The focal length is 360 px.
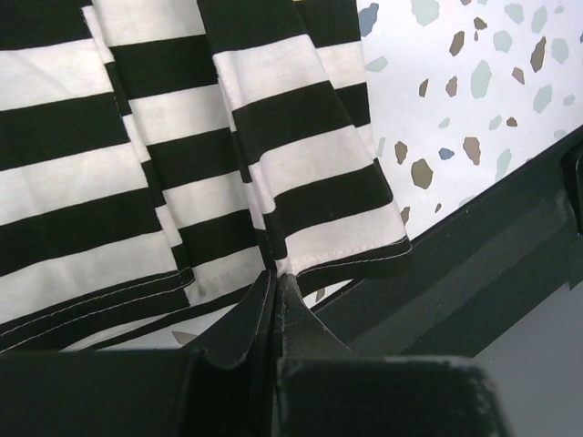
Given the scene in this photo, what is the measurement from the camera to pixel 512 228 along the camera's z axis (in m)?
0.245

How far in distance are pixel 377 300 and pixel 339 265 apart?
5.2 cm

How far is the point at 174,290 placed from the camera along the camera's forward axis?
16.1 cm

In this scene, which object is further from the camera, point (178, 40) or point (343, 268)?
point (343, 268)

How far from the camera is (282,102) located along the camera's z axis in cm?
15.2

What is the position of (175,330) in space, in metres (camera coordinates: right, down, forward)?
(-0.059, 0.053, 0.172)

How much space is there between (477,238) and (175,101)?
20.1cm

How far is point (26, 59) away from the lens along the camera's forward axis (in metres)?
0.124

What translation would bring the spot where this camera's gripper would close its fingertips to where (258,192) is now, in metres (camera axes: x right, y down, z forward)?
(-0.009, -0.037, 0.006)

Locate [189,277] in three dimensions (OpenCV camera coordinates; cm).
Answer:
(-4.9, 2.6, 16.3)

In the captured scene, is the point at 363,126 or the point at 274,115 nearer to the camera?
the point at 274,115

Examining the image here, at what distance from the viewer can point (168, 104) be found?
0.146 m

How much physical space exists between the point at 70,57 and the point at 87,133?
2.7 centimetres

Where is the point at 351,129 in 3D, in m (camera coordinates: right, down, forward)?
(0.025, -0.042, 0.163)

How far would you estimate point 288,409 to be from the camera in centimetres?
3.1

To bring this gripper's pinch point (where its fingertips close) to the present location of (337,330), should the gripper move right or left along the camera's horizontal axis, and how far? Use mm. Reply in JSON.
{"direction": "right", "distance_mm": 31}

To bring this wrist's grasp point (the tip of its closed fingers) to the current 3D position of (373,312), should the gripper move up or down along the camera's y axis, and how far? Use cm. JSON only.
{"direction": "down", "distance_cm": 3.1}

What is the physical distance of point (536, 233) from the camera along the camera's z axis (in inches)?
10.05

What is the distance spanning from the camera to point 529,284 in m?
0.264

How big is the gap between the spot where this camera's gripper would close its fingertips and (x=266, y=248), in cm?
2.1

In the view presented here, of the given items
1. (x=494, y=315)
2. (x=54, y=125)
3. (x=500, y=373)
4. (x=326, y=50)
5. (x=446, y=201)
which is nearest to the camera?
(x=54, y=125)

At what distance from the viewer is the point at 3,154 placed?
0.416ft

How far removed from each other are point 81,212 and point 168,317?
61mm

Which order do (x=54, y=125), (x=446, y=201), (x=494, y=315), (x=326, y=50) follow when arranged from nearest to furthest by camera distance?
(x=54, y=125), (x=326, y=50), (x=446, y=201), (x=494, y=315)

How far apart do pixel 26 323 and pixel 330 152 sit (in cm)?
14.5

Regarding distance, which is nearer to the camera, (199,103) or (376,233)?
(199,103)

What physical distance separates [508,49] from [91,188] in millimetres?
239
